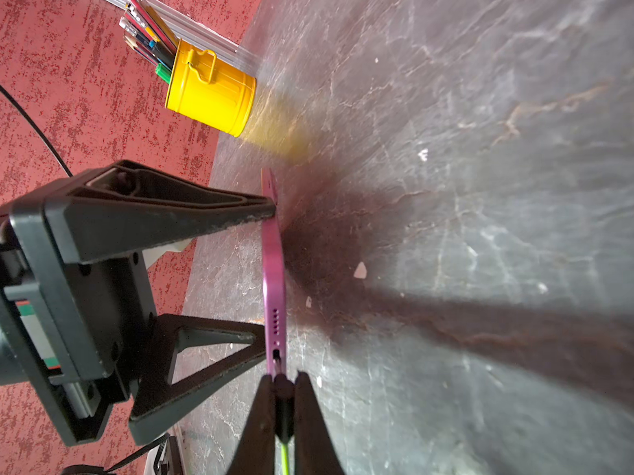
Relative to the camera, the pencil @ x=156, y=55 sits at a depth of 36 centimeters.
